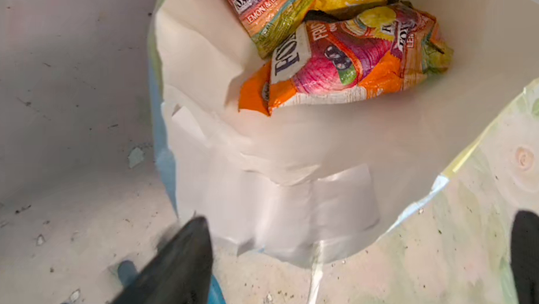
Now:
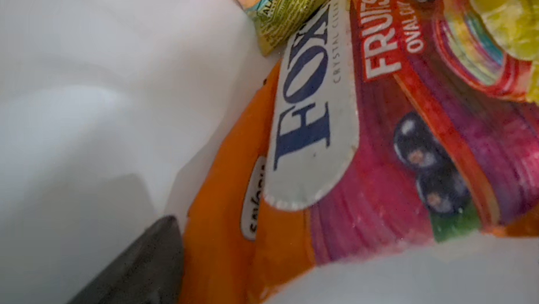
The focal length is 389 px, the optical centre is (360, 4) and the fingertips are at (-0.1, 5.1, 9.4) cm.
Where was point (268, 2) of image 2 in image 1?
[266, 29]
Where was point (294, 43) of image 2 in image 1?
[273, 45]
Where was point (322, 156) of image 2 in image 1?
[296, 65]
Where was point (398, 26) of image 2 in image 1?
[327, 26]
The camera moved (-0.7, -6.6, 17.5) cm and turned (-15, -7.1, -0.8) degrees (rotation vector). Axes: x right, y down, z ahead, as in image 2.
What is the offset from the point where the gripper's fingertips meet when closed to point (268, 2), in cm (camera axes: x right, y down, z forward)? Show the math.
Same point in image 1: (266, 29)
Lens distortion: small, but non-square pixels can throw off triangulation
Estimated depth ≈ 14.2 cm
Right of the camera = (x - centre x) · depth / focal length = (268 - 360) · 14.2 / 389 = -3.4 cm
Down from the camera = (y - centre y) · depth / focal length = (2 - 4) · 14.2 / 389 = -0.1 cm
From the fingertips = (right, down, depth) - fingertips = (-3.4, -0.1, 14.2) - (-0.1, 5.1, 9.4) = (-3.3, -5.2, 4.8) cm
Between the fingers? no
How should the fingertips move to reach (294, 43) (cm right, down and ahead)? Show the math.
Same point in image 1: (273, 45)
Lens distortion: small
With the camera's turn undone = (273, 45) rotated by (15, 7.1, 0.8) degrees = (322, -58)
Parallax in y = -58 - 43 = -101 px
Pixels from centre = -58 - 4 = -62 px
Depth = (focal length · move down - pixels from centre · move ahead) / parallax = (389 · (-6.6) - (-62) · 17.5) / (-101) = (-2567.4 - (-1085)) / (-101) = -1482.4 / (-101) = 14.7 cm
Right of the camera = (x - centre x) · depth / focal length = (294 - 360) · 14.7 / 389 = -2.5 cm
Down from the camera = (y - centre y) · depth / focal length = (43 - 4) · 14.7 / 389 = 1.5 cm
From the fingertips = (right, down, depth) - fingertips = (-2.5, 1.5, 14.7) - (-0.1, 5.1, 9.4) = (-2.4, -3.6, 5.3) cm
Between the fingers? no
